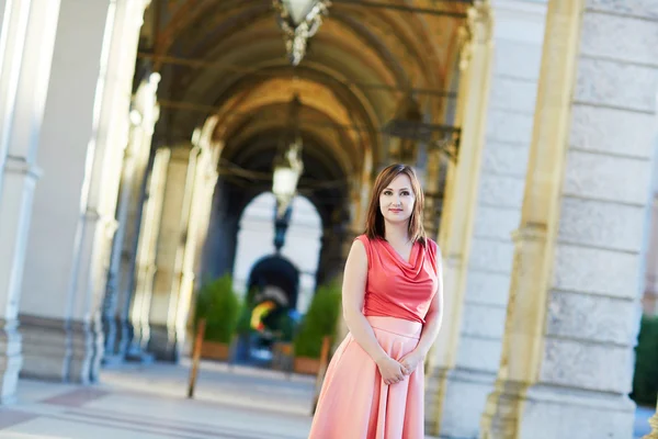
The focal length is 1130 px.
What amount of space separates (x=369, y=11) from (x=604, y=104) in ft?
51.6

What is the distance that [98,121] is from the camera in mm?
12359

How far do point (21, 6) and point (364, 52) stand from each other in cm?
1818

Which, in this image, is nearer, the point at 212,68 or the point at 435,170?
the point at 435,170

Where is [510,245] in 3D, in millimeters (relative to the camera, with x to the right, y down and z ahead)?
(2059, 292, 12820)

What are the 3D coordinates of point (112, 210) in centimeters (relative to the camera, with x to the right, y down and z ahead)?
(-260, -11, 1355)

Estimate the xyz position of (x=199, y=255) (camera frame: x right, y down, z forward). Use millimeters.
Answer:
(-3540, 971, 30781)

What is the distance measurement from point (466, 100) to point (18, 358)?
718 centimetres

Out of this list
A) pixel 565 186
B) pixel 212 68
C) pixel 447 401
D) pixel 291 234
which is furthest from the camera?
pixel 291 234

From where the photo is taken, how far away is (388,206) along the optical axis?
432cm

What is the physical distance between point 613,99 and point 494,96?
4.68 m

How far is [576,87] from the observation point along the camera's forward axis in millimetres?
8297

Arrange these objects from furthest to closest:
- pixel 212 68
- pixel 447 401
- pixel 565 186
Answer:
pixel 212 68 > pixel 447 401 > pixel 565 186

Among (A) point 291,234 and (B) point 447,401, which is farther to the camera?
(A) point 291,234

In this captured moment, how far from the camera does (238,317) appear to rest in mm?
27797

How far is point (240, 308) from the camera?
2755 centimetres

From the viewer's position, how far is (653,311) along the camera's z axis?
135 ft

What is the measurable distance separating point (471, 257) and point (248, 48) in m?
15.3

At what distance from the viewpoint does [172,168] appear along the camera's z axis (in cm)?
2475

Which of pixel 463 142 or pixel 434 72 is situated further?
pixel 434 72

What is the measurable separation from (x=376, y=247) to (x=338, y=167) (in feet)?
127

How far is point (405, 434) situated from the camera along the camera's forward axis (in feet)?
14.3

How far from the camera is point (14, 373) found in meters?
8.90
